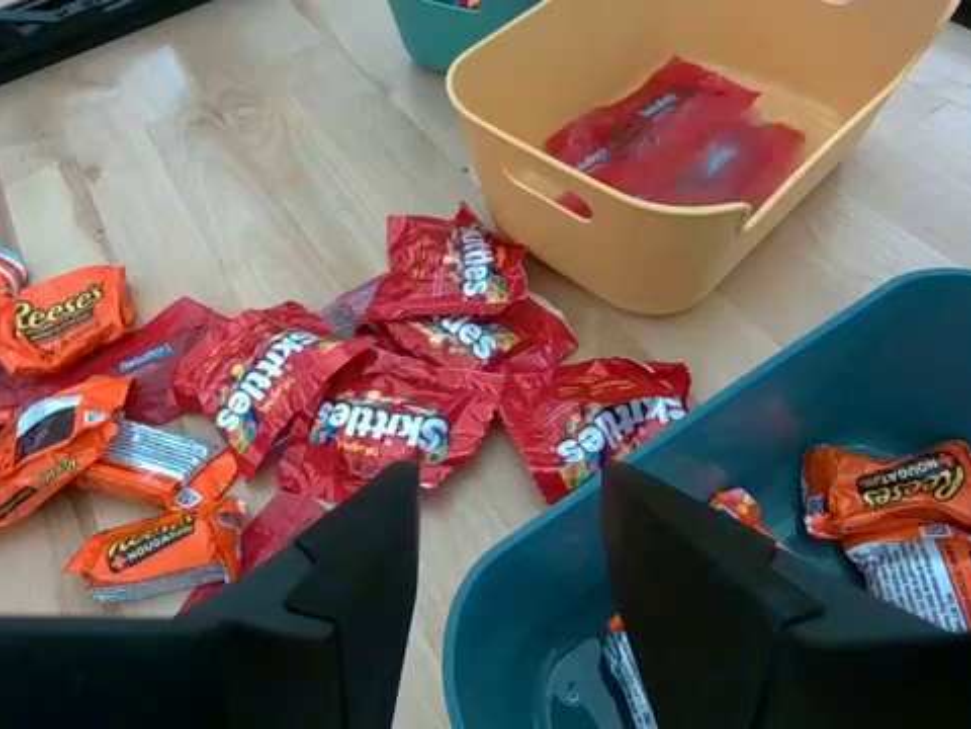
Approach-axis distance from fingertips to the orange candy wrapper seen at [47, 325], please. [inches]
about 8.1 inches
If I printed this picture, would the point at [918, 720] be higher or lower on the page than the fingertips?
lower
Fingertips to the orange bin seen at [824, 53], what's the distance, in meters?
about 0.341 meters
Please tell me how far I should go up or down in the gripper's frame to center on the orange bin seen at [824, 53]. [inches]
3.5 inches up
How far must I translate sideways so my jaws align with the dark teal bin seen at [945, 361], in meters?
0.151 meters right
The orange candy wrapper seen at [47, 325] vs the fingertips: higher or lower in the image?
higher
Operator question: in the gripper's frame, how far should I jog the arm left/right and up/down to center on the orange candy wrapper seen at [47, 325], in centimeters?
20.6 centimeters left / 3.5 centimeters down
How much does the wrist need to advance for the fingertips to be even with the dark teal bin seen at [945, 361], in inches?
about 4.1 inches
